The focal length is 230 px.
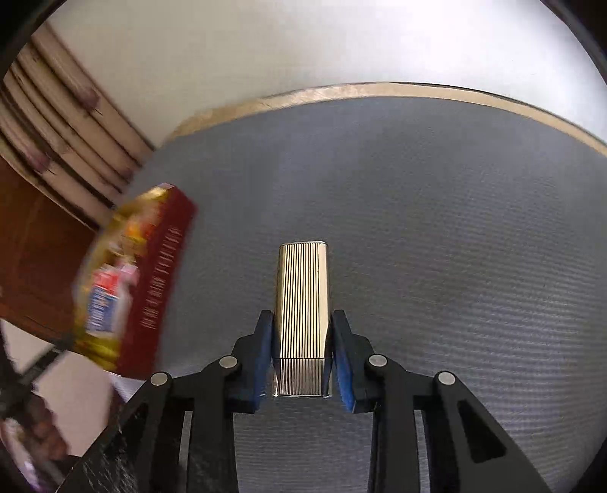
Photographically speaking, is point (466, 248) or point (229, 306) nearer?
point (466, 248)

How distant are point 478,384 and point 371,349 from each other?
0.110 metres

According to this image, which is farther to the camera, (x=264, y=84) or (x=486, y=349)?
(x=264, y=84)

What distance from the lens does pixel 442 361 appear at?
0.126 m

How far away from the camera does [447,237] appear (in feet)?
0.534

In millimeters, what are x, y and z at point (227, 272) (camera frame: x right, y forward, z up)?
(-74, 227, -16)

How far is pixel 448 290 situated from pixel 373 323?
0.062 m

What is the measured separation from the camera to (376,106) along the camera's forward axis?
27.6 centimetres

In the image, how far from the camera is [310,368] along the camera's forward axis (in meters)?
0.097

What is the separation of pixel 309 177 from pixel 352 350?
0.677ft

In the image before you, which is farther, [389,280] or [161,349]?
[161,349]

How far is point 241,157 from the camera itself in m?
0.325

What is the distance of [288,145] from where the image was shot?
0.294 m

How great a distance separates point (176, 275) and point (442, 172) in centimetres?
31.7

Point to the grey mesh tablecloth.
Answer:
(436, 235)

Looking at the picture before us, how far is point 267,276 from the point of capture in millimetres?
207

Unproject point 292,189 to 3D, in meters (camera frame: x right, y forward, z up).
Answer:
(-0.009, 0.248, 0.074)

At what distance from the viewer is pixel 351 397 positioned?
0.215 ft

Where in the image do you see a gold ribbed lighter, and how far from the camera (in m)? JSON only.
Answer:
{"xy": [302, 296], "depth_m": 0.110}
